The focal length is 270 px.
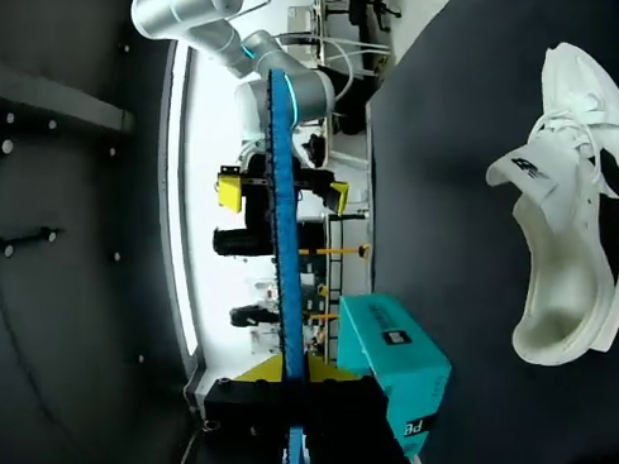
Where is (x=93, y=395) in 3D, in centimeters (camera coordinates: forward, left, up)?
(168.7, 225.7, -165.7)

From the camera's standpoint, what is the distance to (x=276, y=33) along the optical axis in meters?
2.948

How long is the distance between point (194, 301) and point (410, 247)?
11.308ft

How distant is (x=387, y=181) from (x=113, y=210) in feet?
10.696

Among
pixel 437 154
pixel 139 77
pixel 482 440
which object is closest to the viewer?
pixel 482 440

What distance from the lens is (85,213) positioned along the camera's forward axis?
2114 mm

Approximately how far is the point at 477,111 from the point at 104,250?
3412 mm

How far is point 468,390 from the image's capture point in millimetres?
330

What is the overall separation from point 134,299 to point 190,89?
292.5cm

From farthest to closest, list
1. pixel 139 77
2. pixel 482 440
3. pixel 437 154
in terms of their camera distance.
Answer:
pixel 139 77 → pixel 437 154 → pixel 482 440

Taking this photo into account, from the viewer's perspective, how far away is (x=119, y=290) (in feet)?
8.798

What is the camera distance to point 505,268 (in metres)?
0.293

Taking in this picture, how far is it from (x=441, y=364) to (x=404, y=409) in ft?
0.362

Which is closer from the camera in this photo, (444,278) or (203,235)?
(444,278)

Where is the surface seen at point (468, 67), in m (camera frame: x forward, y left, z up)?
(0.322, -0.264, 0.277)

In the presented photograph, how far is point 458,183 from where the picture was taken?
0.413 metres

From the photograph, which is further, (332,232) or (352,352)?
(332,232)

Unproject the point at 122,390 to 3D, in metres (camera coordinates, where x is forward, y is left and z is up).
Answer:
(2.230, 2.285, -1.891)

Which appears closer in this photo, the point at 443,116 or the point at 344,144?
the point at 443,116

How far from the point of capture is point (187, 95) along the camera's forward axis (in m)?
3.016

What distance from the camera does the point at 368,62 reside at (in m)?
3.109

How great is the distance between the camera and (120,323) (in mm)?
2596

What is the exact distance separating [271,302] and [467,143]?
10.627 ft
